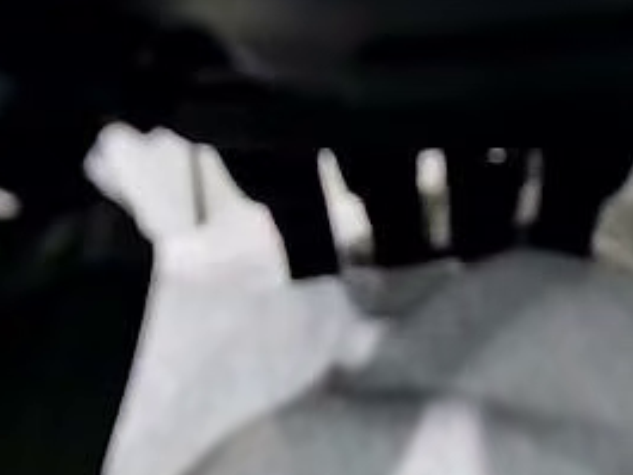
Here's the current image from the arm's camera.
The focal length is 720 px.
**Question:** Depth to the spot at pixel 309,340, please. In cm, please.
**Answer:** 10.6 centimeters.

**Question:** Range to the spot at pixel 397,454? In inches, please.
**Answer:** 3.3 inches.

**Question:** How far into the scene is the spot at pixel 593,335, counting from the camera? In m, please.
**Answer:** 0.096 meters.

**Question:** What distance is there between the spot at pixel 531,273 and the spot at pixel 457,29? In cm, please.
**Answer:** 6.1 centimeters.

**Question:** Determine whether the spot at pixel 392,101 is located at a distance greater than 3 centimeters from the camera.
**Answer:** Yes.

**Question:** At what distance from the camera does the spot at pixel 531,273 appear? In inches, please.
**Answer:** 4.2 inches.

